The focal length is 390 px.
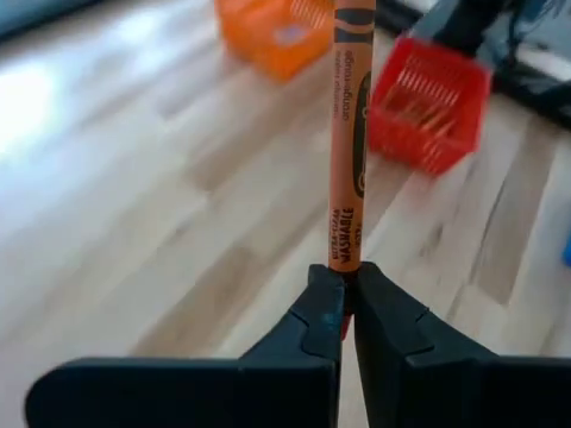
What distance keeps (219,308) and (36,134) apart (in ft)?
0.748

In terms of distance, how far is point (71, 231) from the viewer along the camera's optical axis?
0.305 meters

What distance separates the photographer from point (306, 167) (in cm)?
37.7

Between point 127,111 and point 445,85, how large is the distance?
0.353m

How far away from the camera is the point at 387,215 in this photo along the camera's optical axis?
1.173 ft

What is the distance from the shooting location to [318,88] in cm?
44.7

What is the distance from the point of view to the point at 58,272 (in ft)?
0.937

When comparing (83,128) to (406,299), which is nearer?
(406,299)

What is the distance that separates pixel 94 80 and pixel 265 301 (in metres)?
0.286

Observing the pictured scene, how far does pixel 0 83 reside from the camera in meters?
0.377

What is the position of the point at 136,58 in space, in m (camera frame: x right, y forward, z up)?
(-0.160, 0.426, 0.167)

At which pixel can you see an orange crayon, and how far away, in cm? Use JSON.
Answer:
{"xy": [347, 132], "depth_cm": 9.1}

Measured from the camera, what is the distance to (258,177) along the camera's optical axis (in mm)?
360

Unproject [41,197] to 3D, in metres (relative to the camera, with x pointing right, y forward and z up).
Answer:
(-0.193, 0.317, 0.013)

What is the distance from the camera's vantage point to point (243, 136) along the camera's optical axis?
38.7cm

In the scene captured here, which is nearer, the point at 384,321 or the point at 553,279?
the point at 384,321

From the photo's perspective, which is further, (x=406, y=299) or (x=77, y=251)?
(x=77, y=251)
